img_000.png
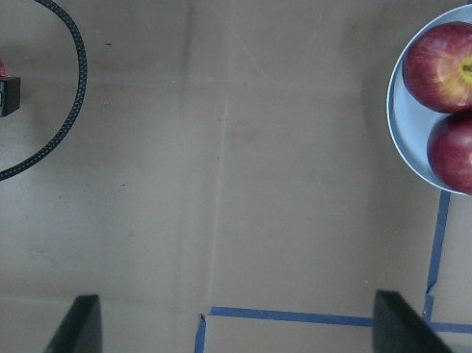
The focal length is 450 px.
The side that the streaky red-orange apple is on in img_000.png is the right.
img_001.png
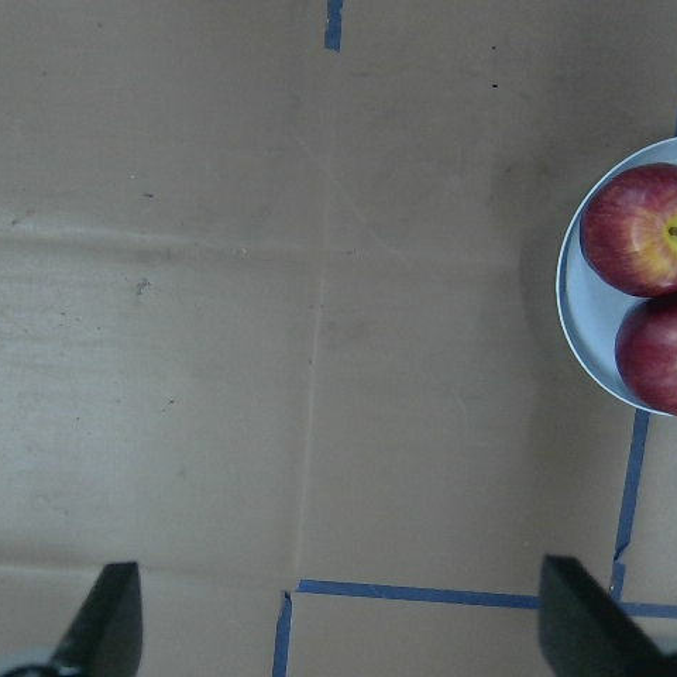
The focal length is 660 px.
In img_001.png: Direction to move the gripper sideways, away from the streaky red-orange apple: left.
